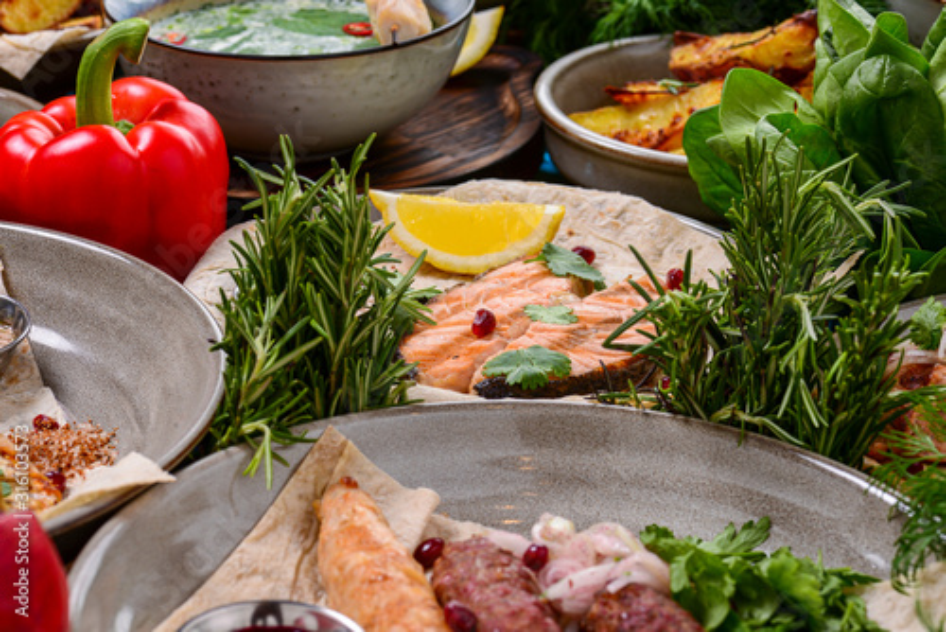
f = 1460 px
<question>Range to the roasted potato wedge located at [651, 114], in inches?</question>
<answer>33.3 inches</answer>
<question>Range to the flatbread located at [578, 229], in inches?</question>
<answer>28.2 inches</answer>
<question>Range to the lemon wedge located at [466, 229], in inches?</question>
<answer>27.4 inches</answer>
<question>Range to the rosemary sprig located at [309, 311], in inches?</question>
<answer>20.3 inches</answer>
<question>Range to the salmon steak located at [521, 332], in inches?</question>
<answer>25.2 inches</answer>
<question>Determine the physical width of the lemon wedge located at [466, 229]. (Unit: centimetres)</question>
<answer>3.3 centimetres</answer>
